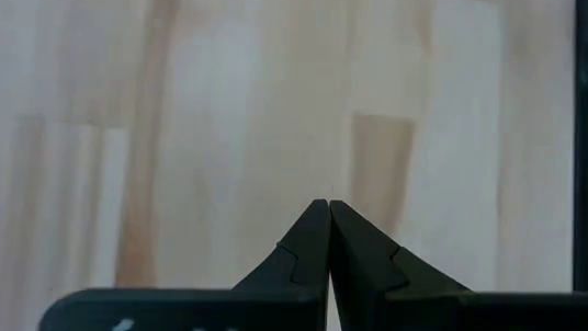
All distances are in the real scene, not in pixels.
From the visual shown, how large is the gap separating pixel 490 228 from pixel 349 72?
0.352 ft

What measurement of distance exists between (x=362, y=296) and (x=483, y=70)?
0.526ft

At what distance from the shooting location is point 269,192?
0.507ft

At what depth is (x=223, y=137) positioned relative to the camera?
151 millimetres

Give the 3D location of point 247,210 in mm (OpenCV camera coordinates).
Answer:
(-20, 19, 152)

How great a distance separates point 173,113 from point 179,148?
15 mm

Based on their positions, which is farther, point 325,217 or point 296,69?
point 296,69

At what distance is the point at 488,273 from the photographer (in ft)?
0.584

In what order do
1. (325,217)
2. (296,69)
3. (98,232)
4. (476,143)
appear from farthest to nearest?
(476,143) → (296,69) → (98,232) → (325,217)

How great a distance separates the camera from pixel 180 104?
14.7 centimetres

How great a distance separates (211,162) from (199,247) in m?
0.035

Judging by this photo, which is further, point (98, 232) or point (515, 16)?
point (515, 16)

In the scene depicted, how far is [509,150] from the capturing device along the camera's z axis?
18.4cm

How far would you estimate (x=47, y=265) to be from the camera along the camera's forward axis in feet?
0.441

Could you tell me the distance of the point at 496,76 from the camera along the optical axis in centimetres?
18.4

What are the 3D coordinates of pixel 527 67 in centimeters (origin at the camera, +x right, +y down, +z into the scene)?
(12.8, -5.4, 18.9)

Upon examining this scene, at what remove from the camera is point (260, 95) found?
0.155 meters

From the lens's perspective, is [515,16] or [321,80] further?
[515,16]

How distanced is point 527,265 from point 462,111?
0.290 feet

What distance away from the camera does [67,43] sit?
13.9cm

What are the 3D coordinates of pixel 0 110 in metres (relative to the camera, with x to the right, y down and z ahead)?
(-0.109, -0.021, 0.133)

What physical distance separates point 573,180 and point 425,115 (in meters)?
0.098

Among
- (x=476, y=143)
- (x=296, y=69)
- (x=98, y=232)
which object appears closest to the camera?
(x=98, y=232)
